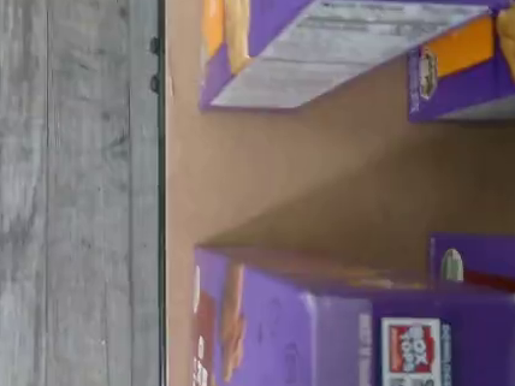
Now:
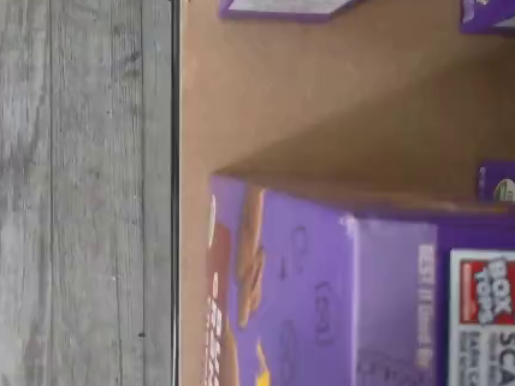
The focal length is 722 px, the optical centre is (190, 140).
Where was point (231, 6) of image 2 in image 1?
[211, 102]
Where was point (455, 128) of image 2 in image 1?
[406, 204]
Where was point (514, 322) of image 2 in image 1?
[429, 371]
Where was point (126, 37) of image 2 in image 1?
[116, 122]
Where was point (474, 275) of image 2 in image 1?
[399, 337]
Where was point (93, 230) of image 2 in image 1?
[84, 298]
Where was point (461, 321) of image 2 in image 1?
[390, 370]
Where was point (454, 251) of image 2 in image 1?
[384, 319]
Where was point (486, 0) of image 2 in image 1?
[428, 96]
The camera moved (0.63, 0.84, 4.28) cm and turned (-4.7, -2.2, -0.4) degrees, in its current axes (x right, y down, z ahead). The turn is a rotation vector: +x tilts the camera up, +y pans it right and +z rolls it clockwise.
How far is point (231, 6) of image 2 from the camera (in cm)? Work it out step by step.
Match in image 1: (211, 102)
Lens distortion: small
Corrected for the turn = (211, 102) rotated by (4.7, 2.2, 0.4) degrees = (240, 42)
Disparity in y = 42 - 6 = 36 px
Pixels from centre = 42 - 140 = -98 px
Depth = (focal length × move down - pixels from centre × move ahead) / disparity = (722 × 0.84 - (-98) × 4.28) / 36 = (606.48 - (-419.44)) / 36 = 1025.92 / 36 = 28.5 cm
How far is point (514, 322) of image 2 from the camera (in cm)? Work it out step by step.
Match in image 1: (429, 371)
Lens distortion: small
Corrected for the turn = (429, 371) rotated by (4.7, 2.2, 0.4) degrees = (453, 312)
Disparity in x = 453 - 514 = -61 px
Pixels from centre = 453 - 190 = 263 px
Depth = (focal length × move right - pixels from centre × move ahead) / disparity = (722 × 0.63 - 263 × 4.28) / (-61) = (454.86 - 1125.64) / (-61) = -670.78 / (-61) = 11.0 cm
